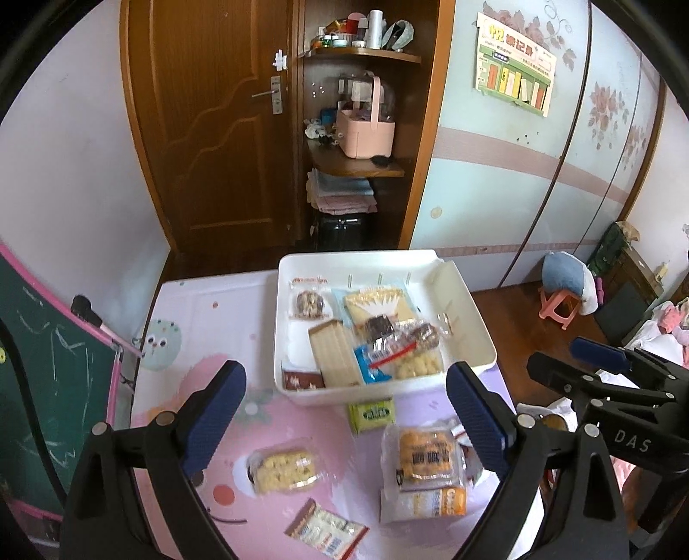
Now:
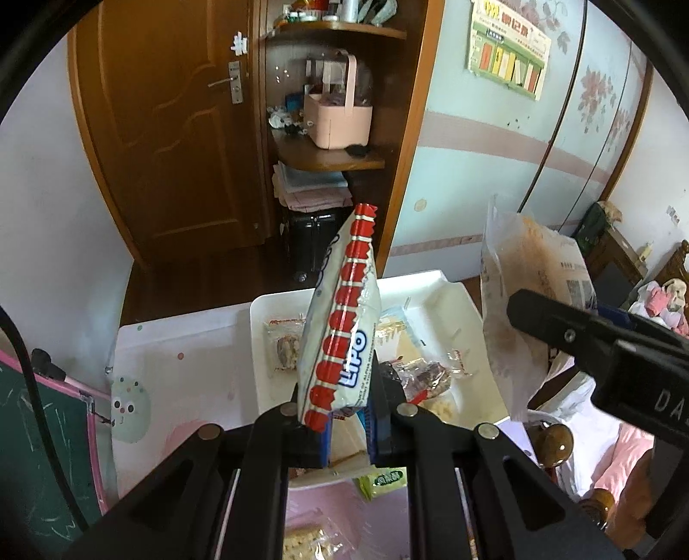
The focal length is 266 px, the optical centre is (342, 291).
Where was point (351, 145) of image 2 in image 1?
[376, 156]
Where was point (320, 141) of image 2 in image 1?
[349, 152]
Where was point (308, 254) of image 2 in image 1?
hidden
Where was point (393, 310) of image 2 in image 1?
[396, 283]
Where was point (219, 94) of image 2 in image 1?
[261, 104]
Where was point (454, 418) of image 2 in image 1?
[440, 371]
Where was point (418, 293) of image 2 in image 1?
[418, 270]
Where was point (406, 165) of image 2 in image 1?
[422, 174]
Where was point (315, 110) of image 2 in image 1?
[345, 123]
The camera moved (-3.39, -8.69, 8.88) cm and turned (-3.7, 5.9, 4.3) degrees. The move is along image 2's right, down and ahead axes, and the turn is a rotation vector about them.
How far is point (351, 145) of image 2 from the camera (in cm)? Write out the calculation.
In image 1: (376, 156)
Lens distortion: too large to triangulate
Estimated depth ~ 75.4 cm
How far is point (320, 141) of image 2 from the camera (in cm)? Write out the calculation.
In image 1: (349, 152)
Lens distortion: too large to triangulate
Estimated depth ~ 73.0 cm
